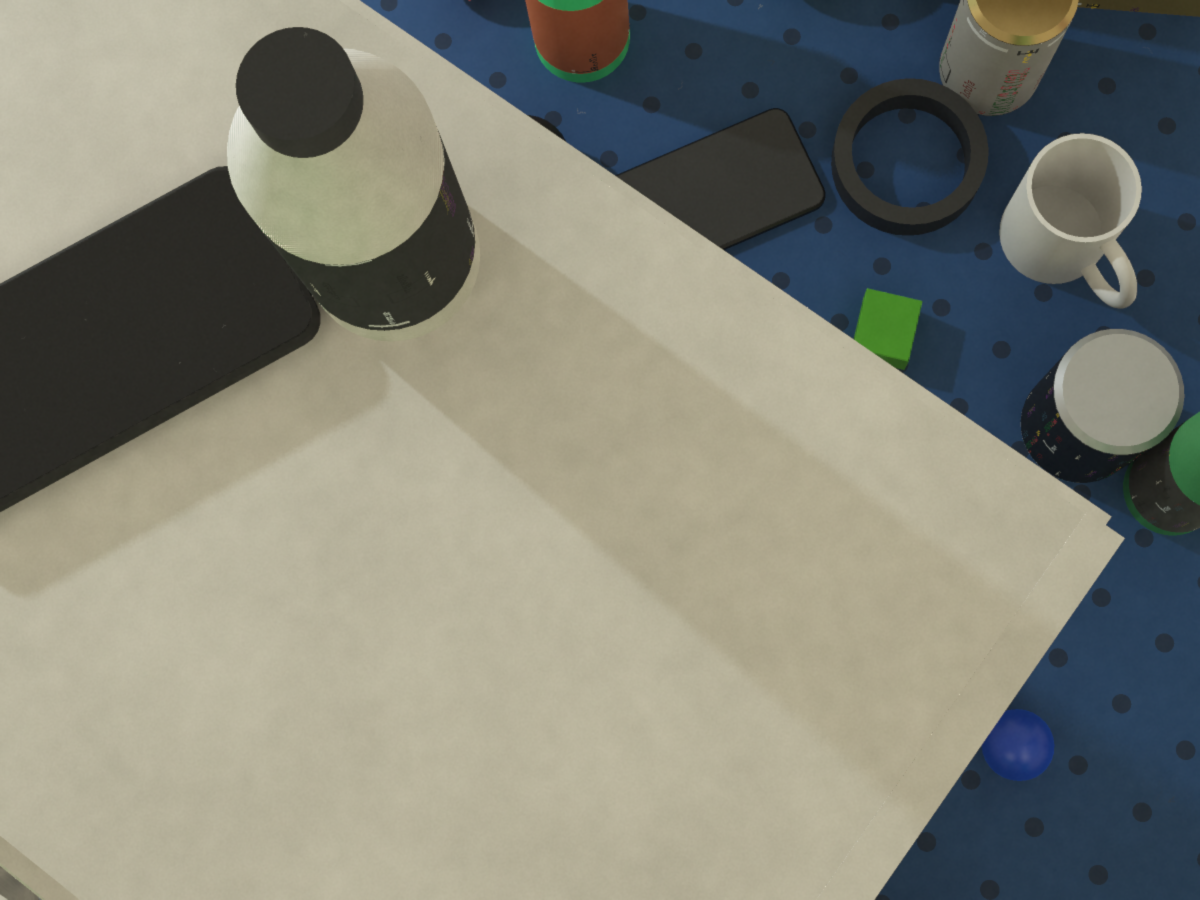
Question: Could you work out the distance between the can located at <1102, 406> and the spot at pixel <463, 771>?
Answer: It's about 56.9 cm.

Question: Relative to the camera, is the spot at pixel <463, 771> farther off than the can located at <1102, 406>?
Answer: No

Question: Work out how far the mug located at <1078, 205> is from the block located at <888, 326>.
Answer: About 15.4 cm, straight-line.

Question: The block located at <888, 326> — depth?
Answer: Estimated at 110.0 cm.

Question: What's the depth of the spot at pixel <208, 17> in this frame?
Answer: 60.4 cm from the camera.

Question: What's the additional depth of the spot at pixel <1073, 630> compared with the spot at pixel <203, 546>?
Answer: Estimated 51.4 cm.

